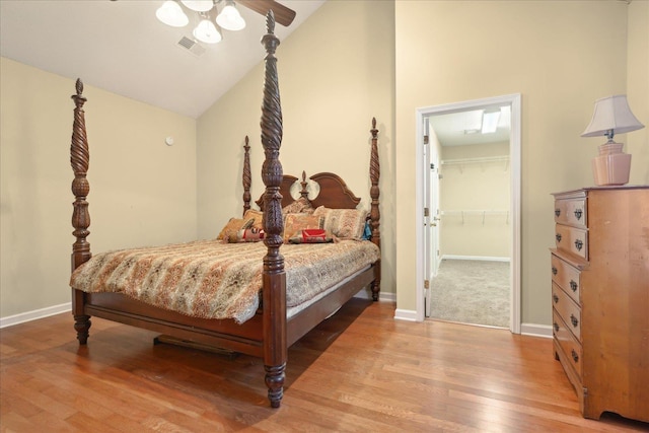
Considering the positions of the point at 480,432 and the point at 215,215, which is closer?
the point at 480,432

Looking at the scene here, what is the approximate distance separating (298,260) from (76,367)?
5.54ft

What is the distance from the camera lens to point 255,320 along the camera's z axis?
5.52 feet

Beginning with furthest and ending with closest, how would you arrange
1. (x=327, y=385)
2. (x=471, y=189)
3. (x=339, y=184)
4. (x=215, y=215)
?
(x=471, y=189) → (x=215, y=215) → (x=339, y=184) → (x=327, y=385)

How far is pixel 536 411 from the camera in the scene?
61.4 inches

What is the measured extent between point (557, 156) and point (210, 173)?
4.28 metres

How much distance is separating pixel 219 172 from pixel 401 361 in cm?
370

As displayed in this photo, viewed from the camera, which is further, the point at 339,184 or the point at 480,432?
the point at 339,184

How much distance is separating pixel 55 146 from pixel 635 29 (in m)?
5.21

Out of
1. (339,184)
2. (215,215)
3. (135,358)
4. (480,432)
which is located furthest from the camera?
(215,215)

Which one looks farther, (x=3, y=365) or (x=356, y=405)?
(x=3, y=365)

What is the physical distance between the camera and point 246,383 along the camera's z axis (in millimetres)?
1875

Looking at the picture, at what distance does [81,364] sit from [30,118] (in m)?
2.52

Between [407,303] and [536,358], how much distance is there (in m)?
1.08

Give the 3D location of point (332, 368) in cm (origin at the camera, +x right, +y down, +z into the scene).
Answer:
(5, 102, 203)

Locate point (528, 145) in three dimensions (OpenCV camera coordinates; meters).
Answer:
(1.70, -0.59, 2.51)

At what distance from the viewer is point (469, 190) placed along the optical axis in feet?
21.0

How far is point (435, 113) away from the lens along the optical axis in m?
2.78

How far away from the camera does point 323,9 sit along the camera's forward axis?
3846 millimetres

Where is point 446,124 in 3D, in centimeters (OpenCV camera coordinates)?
(198, -149, 487)

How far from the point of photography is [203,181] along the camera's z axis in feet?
15.5

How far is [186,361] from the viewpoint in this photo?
217cm

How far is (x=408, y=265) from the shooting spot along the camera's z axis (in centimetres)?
292
